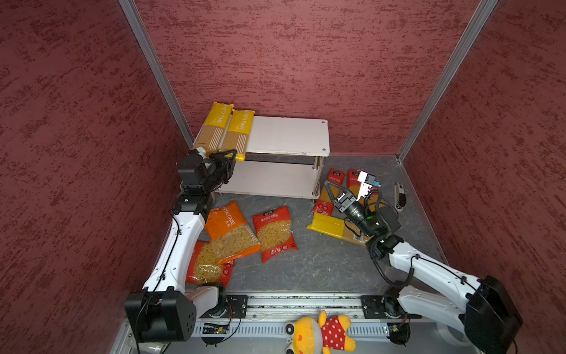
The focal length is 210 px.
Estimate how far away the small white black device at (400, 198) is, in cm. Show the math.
True size ≈ 14.6 cm
Edge pixels: (400, 183), (400, 212)
Size in the image = 212 - 183 = 29 px
Distance from the camera = focal length · true size / size in the image = 210 · 14.6 / 29 = 105.7 cm
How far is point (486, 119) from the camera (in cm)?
73.5
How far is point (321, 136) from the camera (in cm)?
81.8
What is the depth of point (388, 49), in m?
0.824
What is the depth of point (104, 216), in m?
0.644
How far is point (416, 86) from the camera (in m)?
0.952
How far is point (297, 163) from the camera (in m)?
1.178
